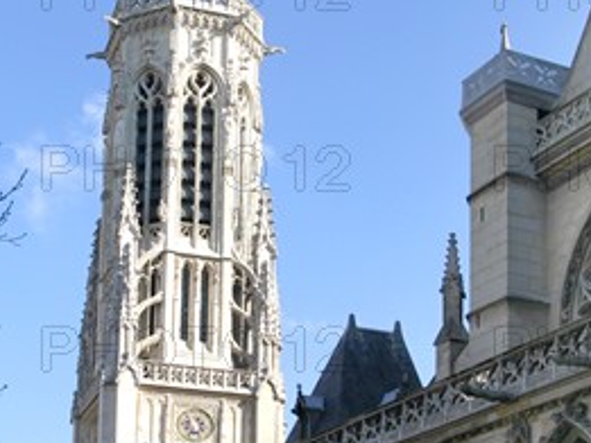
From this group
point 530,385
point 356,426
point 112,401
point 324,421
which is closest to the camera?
point 530,385

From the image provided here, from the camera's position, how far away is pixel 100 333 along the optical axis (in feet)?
178

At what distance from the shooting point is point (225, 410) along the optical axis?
53066mm

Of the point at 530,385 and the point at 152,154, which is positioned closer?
the point at 530,385

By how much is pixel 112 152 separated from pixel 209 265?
17.8ft

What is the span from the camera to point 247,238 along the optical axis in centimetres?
5610

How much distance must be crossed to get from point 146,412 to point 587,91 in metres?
27.1

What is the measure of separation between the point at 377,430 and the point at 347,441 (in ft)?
2.81

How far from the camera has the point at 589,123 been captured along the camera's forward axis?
27400 millimetres

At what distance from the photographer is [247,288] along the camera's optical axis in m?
55.6

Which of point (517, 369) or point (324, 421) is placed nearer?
point (517, 369)

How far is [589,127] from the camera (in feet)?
90.1

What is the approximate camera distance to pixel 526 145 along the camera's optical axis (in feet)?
95.7

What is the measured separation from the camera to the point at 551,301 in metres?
28.2

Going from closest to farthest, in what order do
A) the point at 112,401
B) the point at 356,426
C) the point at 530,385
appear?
the point at 530,385
the point at 356,426
the point at 112,401

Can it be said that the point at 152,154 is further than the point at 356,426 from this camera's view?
Yes

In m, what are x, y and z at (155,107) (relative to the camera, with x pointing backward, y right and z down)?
(-56.88, -4.69, -3.82)

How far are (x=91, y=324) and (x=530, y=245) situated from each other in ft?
101

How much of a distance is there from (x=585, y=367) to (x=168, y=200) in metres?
36.0

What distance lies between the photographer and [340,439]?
2697 centimetres

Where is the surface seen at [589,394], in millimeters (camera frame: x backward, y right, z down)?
(-20500, 3526, 2076)

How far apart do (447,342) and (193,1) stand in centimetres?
3048

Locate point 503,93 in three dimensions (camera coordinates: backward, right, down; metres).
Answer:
(-29.46, 3.59, -2.20)
